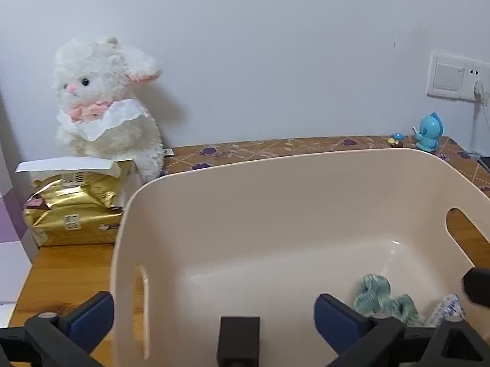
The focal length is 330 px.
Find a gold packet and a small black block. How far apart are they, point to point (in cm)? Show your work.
Gold packet: pixel (77, 211), depth ≈ 36.4 cm
Small black block: pixel (238, 345), depth ≈ 23.5 cm
Offset in the image plane ≈ 20.7 cm
Depth offset = 36.4 − 23.5 = 12.9 cm
Distance = √(offset in the image plane² + depth offset²) = √(20.7² + 12.9²) = 24.4 cm
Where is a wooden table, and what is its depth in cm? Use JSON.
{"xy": [68, 278], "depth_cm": 34.7}
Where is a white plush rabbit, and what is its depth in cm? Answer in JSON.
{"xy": [106, 104], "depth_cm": 40.5}
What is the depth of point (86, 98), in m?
0.390
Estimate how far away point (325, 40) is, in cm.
45.9
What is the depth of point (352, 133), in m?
0.565
